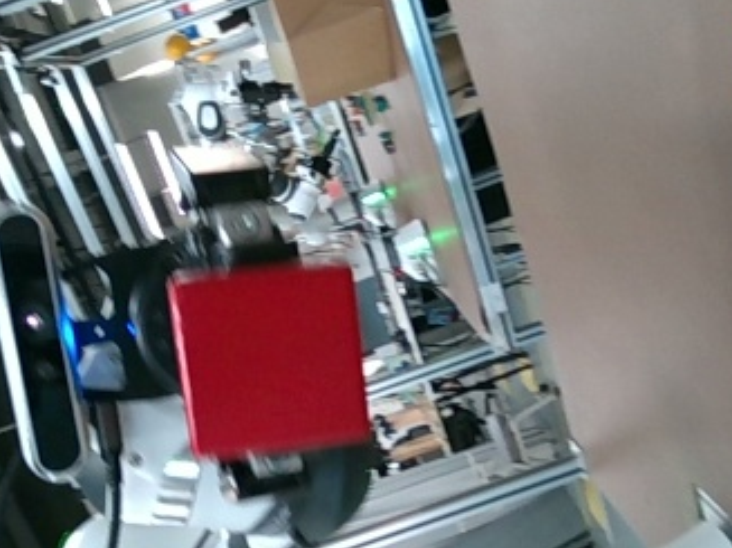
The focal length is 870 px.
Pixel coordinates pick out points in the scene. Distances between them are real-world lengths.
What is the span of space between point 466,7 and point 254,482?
1.17m

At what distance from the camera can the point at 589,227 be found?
111.9cm

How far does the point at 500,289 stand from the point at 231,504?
1.96 meters

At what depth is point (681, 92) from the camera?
754 millimetres

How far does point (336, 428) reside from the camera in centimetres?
23.7

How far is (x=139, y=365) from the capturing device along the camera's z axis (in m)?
0.39

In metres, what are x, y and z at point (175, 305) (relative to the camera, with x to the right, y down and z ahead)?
(-0.050, 0.009, 0.228)

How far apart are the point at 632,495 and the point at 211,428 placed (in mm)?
1240

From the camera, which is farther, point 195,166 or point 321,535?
point 321,535

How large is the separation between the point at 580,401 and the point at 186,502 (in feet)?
3.88

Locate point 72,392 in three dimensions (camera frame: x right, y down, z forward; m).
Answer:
(-0.128, 0.052, 0.375)

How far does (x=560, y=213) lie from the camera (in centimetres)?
124.3

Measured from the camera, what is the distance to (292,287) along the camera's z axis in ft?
0.76

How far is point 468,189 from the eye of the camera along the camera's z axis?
2283 millimetres

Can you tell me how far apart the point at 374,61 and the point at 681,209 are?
1689 millimetres

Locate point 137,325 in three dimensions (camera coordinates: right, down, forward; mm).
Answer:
(-100, 23, 378)

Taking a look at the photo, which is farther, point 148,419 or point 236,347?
point 148,419

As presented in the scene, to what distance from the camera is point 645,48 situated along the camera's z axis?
79.4 cm

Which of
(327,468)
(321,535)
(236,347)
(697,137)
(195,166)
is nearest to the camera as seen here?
(236,347)

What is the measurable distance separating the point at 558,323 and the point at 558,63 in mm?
546

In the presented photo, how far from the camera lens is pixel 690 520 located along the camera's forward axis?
107.8 centimetres

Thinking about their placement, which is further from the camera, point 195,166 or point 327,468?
point 327,468

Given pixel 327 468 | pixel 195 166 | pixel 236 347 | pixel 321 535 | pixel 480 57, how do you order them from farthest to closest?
pixel 480 57 → pixel 321 535 → pixel 327 468 → pixel 195 166 → pixel 236 347
